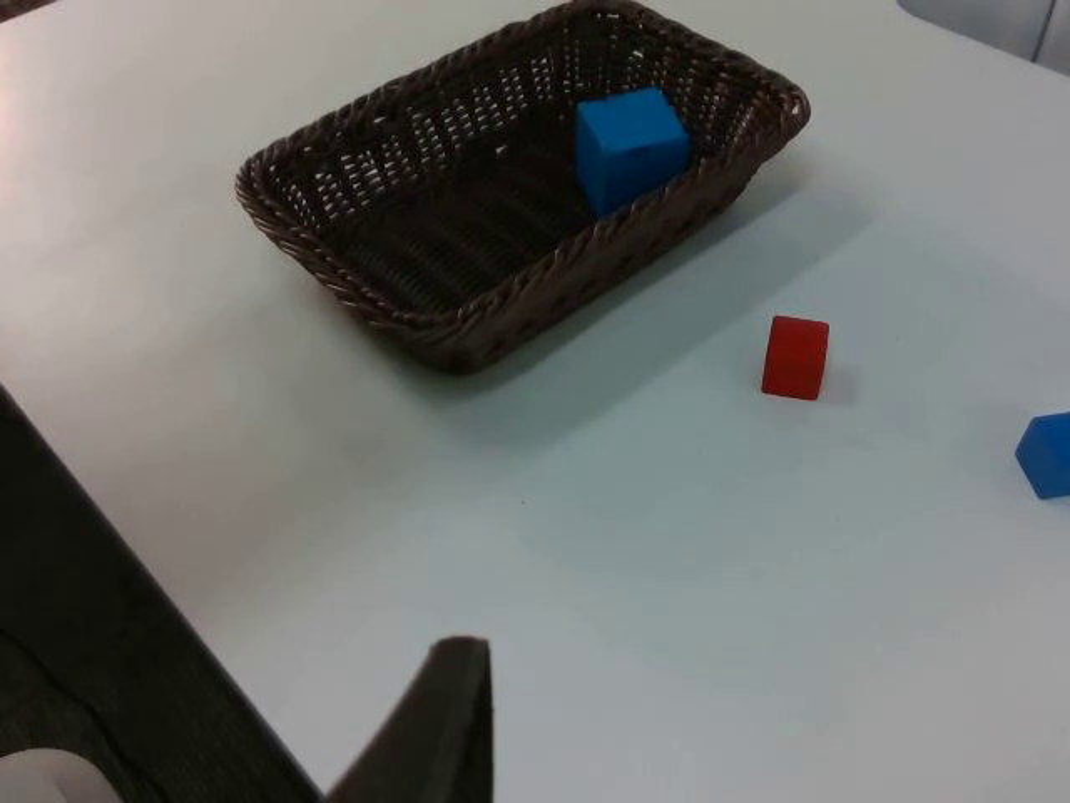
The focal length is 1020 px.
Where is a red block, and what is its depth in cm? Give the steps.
Position in the image: (796, 350)
Edge pixels: (790, 395), (801, 319)
Span in the image = sqrt((801 - 790)^2 + (395 - 319)^2) = 77 px
True span: about 3.8 cm
Distance = focal length * true span / span in the image = 1020 * 3.8 / 77 = 50.3 cm
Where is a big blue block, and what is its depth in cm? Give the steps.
Position in the image: (632, 146)
Edge pixels: (577, 167), (675, 116)
Span in the image = sqrt((675 - 577)^2 + (167 - 116)^2) = 110 px
True span: about 6.4 cm
Distance = focal length * true span / span in the image = 1020 * 6.4 / 110 = 59.3 cm
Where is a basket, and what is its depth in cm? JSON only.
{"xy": [432, 204], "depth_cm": 62.6}
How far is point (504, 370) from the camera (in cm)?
54.2
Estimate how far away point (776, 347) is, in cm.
50.4
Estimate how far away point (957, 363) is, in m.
0.53
